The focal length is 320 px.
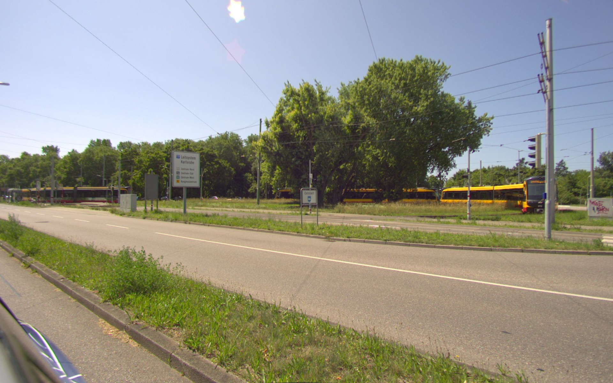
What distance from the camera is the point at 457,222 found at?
18.6 metres

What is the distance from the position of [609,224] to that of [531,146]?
11296 millimetres

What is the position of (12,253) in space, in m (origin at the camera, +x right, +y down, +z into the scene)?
(-7.24, 1.53, 7.96)

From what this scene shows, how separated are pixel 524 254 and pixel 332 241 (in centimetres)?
586

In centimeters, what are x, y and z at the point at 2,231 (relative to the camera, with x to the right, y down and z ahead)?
(-1068, 143, 1135)

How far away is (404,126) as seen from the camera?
40.9m

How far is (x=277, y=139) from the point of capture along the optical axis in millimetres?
37246

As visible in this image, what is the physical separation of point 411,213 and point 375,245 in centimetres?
1692

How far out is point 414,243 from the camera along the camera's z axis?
10.5 meters

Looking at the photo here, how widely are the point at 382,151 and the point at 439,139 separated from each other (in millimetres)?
6959

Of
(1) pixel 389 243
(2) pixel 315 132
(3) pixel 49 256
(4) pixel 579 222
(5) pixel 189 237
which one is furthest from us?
(2) pixel 315 132

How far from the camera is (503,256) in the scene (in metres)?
8.54

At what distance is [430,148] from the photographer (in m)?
39.9

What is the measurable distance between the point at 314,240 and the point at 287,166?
84.5 ft

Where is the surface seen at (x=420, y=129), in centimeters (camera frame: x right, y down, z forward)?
(1356, -677, 3631)

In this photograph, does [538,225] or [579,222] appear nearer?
[538,225]

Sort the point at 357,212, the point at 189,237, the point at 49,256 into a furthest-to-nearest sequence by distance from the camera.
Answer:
1. the point at 357,212
2. the point at 189,237
3. the point at 49,256

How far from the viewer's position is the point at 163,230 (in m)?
15.3

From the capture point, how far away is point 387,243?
35.8 ft

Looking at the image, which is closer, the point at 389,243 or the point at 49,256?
the point at 49,256

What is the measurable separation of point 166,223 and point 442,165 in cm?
3059

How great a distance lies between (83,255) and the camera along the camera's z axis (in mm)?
7599

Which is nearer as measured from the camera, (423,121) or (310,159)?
(310,159)
